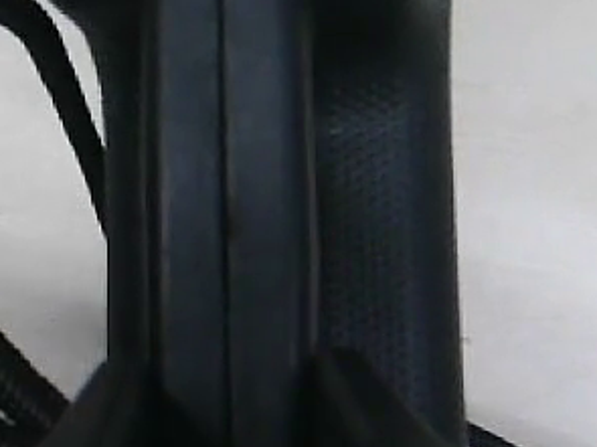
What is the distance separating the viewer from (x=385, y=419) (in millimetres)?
102

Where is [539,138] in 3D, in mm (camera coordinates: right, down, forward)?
(76, -27, 331)

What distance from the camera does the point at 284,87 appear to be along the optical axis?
117mm

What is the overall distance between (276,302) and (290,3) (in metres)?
0.036

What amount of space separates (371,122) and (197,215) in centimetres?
3.7

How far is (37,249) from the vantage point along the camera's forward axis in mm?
334

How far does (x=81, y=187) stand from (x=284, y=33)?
9.03 inches

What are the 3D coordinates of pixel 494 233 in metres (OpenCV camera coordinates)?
(0.062, 0.003, 0.330)

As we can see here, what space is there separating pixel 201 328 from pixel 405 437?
0.028 meters

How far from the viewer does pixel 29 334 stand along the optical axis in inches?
13.09

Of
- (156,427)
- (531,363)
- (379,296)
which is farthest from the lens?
(531,363)

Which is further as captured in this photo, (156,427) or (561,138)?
(561,138)

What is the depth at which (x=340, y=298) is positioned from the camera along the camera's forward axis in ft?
0.459

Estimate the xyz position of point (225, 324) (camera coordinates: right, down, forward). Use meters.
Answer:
(-0.008, 0.012, 0.114)

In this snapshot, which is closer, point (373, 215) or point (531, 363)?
point (373, 215)

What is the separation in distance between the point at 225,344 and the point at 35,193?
238 millimetres

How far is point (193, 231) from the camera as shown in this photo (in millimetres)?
115

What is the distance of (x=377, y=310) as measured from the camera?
0.460ft

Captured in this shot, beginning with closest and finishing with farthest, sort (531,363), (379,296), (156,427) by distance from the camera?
1. (156,427)
2. (379,296)
3. (531,363)

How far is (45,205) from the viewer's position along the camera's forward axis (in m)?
0.335

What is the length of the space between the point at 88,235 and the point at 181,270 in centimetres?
22.7

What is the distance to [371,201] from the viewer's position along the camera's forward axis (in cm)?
14.1
